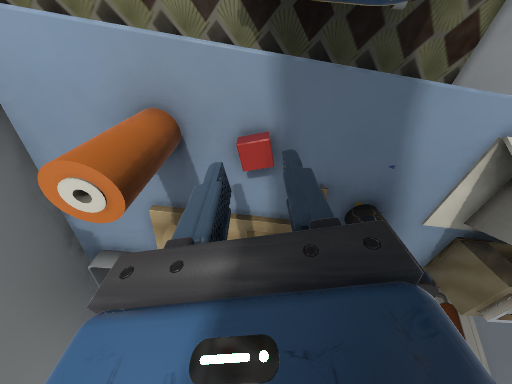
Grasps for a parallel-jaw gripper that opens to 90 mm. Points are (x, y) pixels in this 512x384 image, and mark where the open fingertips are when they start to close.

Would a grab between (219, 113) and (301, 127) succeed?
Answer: No

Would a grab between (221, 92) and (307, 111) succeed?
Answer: No

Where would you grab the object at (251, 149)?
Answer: [[229, 153], [283, 144]]

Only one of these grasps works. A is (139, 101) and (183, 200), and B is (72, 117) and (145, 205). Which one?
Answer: B

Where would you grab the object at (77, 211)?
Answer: [[64, 126], [155, 199]]

